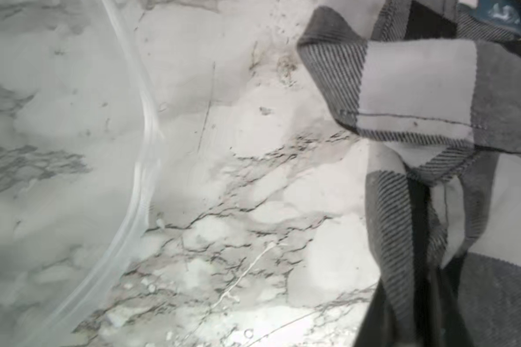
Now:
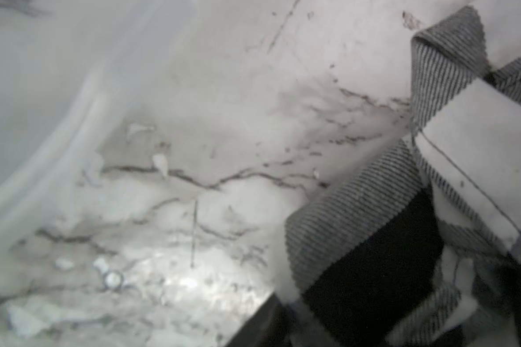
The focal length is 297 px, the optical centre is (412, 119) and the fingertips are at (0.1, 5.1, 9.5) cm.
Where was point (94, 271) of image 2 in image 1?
[142, 286]
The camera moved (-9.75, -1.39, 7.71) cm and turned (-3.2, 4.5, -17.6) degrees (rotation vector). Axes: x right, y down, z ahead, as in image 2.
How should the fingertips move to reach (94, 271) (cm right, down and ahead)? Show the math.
In image 1: (142, 286)
Lens distortion: small, but non-square pixels can throw off triangulation
Depth by eye ≈ 8.8 cm
Right of the camera ≈ -9.4 cm
Down from the camera ≈ 4.3 cm
From the fingertips = (right, down, depth) - fingertips = (-9.4, 4.3, 8.8) - (0.1, 5.1, 9.5) = (-9.5, -0.8, -0.7) cm
Between the fingers? no
